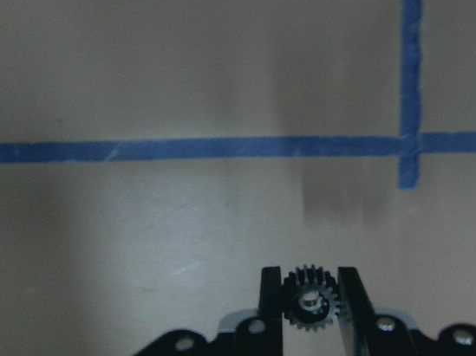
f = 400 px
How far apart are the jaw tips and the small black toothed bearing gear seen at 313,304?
0.8 cm

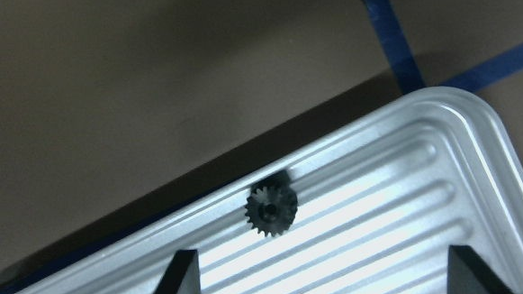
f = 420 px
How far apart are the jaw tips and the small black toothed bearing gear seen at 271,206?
3.1 cm

